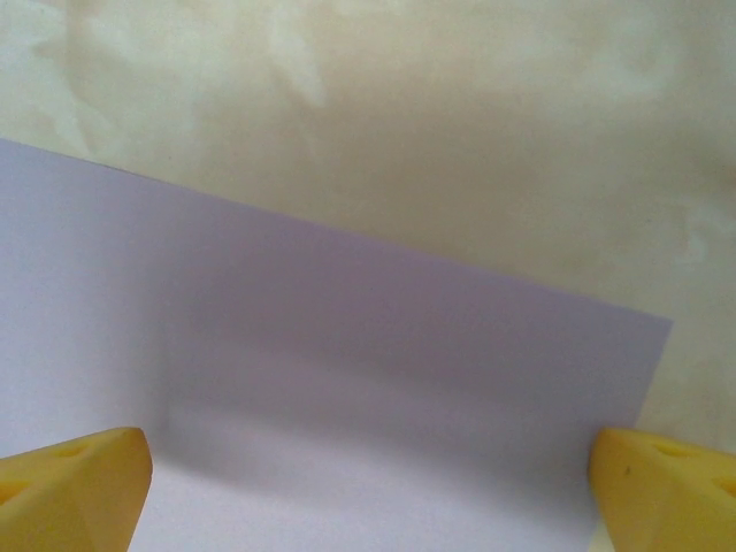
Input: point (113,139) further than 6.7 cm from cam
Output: Yes
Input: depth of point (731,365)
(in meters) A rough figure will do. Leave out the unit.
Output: 0.09
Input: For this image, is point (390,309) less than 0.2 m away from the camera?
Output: Yes
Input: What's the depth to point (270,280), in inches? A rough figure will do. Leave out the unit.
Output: 4
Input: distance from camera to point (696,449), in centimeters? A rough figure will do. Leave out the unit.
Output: 8
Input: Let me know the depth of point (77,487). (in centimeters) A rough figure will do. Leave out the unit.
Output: 7
